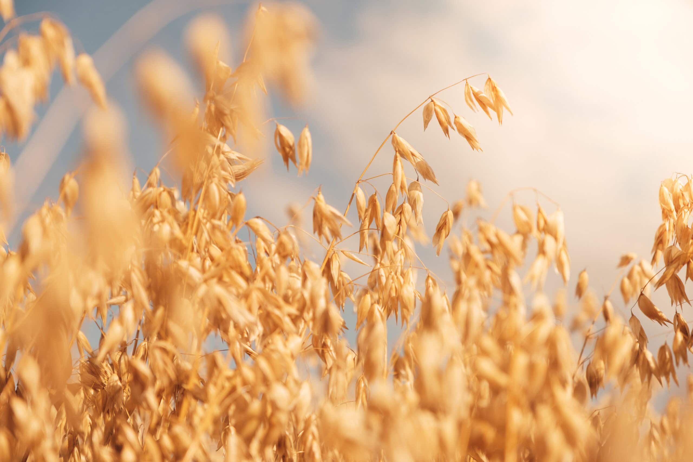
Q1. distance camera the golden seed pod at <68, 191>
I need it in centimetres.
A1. 23.0 cm

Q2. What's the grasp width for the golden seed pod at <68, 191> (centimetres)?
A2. 0.9 cm

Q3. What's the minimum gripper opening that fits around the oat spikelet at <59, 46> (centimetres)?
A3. 1.0 cm

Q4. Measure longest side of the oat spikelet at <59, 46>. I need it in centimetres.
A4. 2.8 cm

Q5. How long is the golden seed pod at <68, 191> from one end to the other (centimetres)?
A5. 1.9 cm

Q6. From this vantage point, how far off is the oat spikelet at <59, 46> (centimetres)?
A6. 20.5 cm

